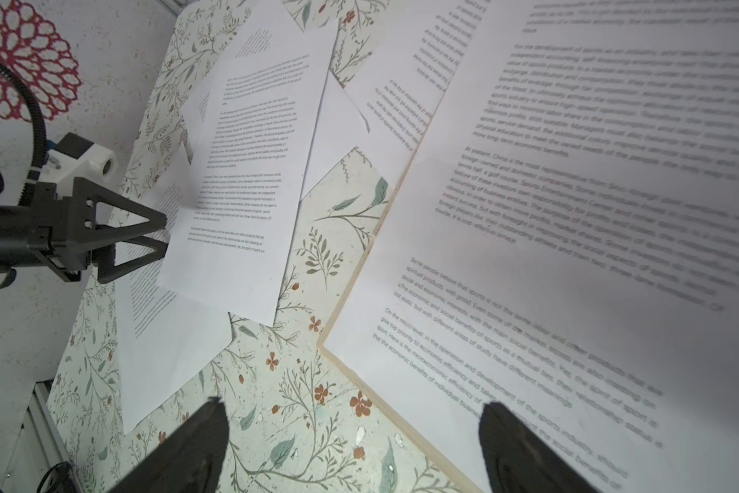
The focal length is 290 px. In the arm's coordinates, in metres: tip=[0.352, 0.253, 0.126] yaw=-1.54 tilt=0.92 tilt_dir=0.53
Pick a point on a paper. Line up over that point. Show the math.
Paper: at (173, 333)
Spot straight below the gripper: (441, 386)
Offset right in the image: about -0.311 m
Offset up in the image: about 0.041 m
Image right, in the arm's axes = (cos(yaw), sin(yaw)) = (cos(-1.54), sin(-1.54)) = (0.031, -1.000)
Image up, in the arm's axes = (-sin(yaw), cos(yaw)) = (1.000, 0.031)
Move = offset right * image right + offset up * image up = -0.311 * (0.031, -1.000) + 0.041 * (1.000, 0.031) = (0.031, 0.312) m
Goal = tip + move = (0.352, 0.253) + (0.031, 0.312) = (0.383, 0.565) m
Length of the move = sqrt(0.031^2 + 0.312^2) = 0.314 m
Lined up before the move (within 0.02 m)? 0.314 >= 0.02, so no
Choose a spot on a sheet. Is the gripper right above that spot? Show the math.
Sheet: at (225, 261)
Spot straight below the gripper: (441, 386)
Offset right in the image: about -0.225 m
Offset up in the image: about 0.109 m
Image right, in the arm's axes = (cos(yaw), sin(yaw)) = (cos(-1.54), sin(-1.54)) = (0.031, -1.000)
Image up, in the arm's axes = (-sin(yaw), cos(yaw)) = (1.000, 0.031)
Move = offset right * image right + offset up * image up = -0.225 * (0.031, -1.000) + 0.109 * (1.000, 0.031) = (0.102, 0.228) m
Goal = tip + move = (0.352, 0.253) + (0.102, 0.228) = (0.454, 0.481) m
Length of the move = sqrt(0.102^2 + 0.228^2) = 0.250 m
Lined up (within 0.02 m)? 0.250 >= 0.02, so no
